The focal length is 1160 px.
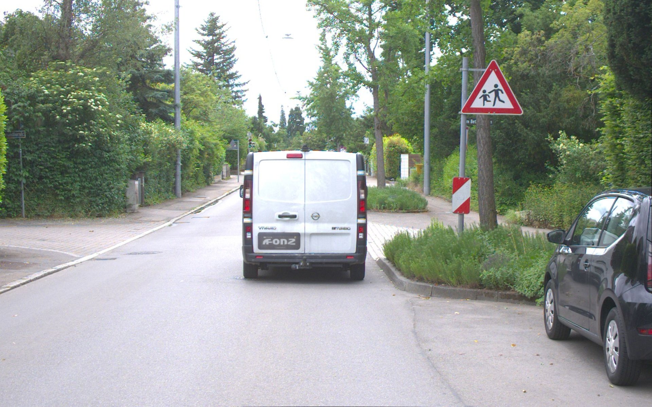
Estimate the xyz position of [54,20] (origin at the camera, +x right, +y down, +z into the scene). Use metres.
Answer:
(-8.32, -5.48, 35.92)

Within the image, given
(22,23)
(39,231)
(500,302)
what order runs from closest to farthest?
(500,302)
(39,231)
(22,23)

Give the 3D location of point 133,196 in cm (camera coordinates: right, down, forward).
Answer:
(-631, -10, 3851)

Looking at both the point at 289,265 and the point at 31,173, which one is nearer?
the point at 289,265

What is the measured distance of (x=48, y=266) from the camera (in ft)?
67.0

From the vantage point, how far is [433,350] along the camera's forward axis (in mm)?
10500

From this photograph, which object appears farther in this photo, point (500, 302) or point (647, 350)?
point (500, 302)

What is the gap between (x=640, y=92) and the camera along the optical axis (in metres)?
19.7

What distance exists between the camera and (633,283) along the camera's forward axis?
8293 mm

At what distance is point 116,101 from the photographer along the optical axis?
34.8 metres

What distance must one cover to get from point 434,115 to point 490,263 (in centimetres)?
4593

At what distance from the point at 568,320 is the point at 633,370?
2323 millimetres

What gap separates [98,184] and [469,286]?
22.6 metres

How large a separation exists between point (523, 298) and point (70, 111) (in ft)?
74.9

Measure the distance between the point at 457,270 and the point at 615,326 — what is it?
6267 millimetres

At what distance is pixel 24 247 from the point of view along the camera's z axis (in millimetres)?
24759

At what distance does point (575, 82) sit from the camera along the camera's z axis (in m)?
41.6

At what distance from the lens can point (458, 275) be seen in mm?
15120

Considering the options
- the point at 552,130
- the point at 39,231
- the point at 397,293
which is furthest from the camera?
the point at 552,130

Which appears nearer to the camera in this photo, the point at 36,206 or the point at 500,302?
the point at 500,302

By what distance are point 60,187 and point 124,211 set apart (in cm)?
334

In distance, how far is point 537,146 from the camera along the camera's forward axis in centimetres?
3905

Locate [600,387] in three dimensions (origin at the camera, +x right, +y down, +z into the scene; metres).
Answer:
(2.06, 1.39, 8.66)
